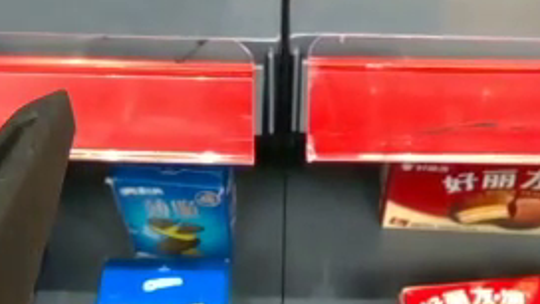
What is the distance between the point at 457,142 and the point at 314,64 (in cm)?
6.5

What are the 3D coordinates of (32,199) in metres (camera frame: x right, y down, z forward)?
(-0.037, 0.007, 0.104)

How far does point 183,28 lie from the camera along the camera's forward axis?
248 millimetres

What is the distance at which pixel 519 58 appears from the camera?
250 mm

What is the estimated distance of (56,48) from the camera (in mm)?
249

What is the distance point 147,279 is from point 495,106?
1.114ft

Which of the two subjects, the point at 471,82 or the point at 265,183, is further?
the point at 265,183

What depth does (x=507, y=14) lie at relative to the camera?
25.3cm

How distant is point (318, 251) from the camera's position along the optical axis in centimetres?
66.2

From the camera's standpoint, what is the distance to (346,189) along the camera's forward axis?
70.0cm

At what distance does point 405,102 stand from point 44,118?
0.165 m

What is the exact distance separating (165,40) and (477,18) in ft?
0.395

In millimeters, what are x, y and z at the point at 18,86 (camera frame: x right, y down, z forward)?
(-95, -25, 249)

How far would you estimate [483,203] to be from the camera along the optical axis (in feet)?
2.093

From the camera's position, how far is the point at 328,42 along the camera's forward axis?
248 millimetres

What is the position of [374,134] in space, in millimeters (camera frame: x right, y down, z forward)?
(41, -7, 255)

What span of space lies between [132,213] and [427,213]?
0.290m

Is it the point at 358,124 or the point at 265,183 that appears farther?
the point at 265,183

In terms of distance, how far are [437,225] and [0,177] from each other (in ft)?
2.021

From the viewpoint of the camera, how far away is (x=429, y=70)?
0.797 ft
